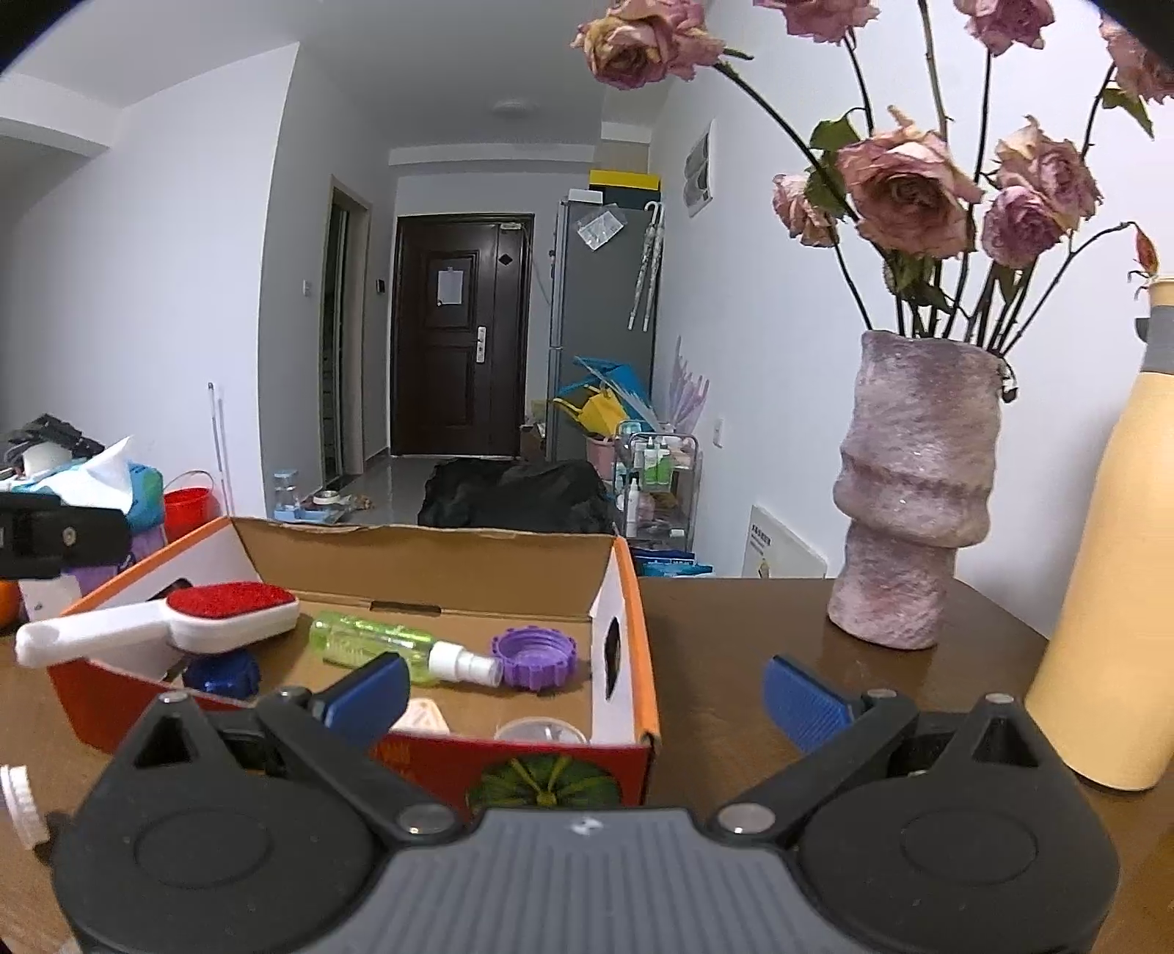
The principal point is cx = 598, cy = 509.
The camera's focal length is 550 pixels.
Input: Give the 3D coordinates of the vase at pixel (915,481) relative to the camera origin, in cm, with the axis convention x right, y down, z forward.
Output: (23.7, -3.5, 34.5)
